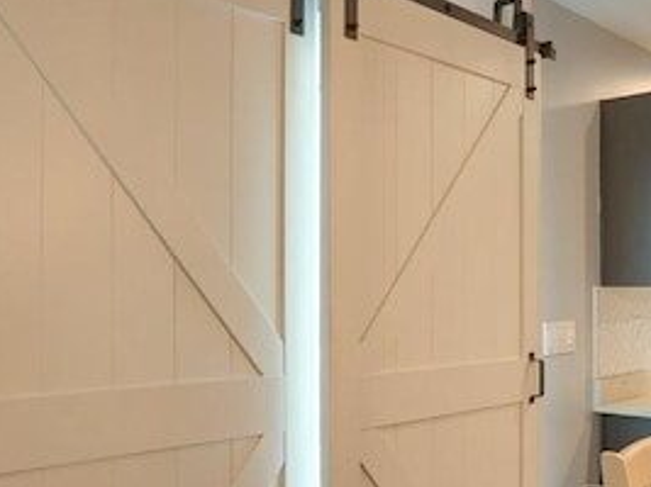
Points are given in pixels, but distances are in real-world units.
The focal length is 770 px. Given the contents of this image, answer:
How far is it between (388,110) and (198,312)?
31.8 inches

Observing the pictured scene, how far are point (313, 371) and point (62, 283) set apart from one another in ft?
2.35

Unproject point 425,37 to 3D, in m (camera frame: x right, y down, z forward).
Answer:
(0.30, -0.60, 2.30)

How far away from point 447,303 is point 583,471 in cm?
121

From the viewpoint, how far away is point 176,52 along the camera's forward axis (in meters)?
1.83

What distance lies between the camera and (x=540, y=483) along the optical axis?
2.72m

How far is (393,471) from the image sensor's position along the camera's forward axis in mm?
2111

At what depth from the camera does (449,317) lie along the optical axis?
233 cm

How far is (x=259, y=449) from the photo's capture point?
6.23 ft

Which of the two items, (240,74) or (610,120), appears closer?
(240,74)

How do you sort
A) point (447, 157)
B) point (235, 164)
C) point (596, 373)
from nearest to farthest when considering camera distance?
point (235, 164) → point (447, 157) → point (596, 373)

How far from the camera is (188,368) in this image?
1792 millimetres

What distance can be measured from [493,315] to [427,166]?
56 cm

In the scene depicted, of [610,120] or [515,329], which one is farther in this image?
[610,120]

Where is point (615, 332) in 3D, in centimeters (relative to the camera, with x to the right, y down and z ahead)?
(126, 39, 320)

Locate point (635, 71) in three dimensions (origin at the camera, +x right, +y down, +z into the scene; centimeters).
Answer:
(141, -77, 345)

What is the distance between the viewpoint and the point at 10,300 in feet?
5.08

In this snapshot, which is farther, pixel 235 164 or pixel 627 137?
pixel 627 137

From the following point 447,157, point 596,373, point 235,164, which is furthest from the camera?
point 596,373

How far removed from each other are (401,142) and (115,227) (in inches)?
34.8

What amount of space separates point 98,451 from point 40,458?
12 centimetres

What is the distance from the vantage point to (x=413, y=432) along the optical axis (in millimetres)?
2191

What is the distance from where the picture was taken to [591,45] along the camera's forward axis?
10.4 ft
